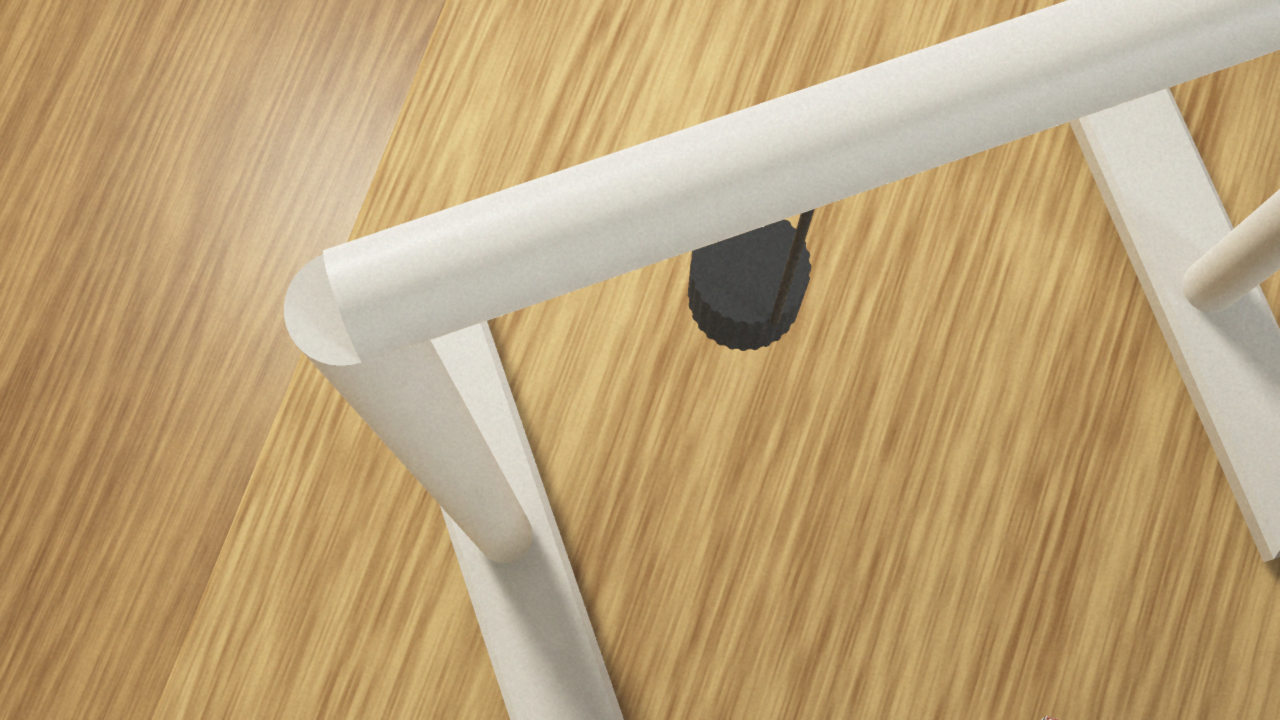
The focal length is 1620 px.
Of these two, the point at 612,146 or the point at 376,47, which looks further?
the point at 376,47

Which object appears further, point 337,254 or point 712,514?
point 712,514

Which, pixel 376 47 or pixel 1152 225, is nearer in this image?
pixel 1152 225

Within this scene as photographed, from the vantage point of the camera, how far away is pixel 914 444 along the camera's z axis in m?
0.482

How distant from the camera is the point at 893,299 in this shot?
49.2 cm

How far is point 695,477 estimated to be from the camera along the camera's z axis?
18.89 inches

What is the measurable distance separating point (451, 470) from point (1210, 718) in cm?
26.5

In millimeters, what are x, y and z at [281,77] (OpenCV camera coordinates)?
(-321, -253, 1449)

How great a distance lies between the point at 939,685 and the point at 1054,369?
0.101 metres

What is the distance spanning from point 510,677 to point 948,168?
204 millimetres

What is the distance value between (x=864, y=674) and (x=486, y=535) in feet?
0.430

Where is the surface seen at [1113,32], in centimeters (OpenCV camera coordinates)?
(6.4, -4.4, 21.8)

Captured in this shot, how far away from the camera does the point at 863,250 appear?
0.495 m

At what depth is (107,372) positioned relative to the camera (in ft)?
4.554

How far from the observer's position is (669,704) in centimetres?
46.5

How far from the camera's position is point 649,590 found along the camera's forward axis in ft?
1.549

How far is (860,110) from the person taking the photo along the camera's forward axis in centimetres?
21.6
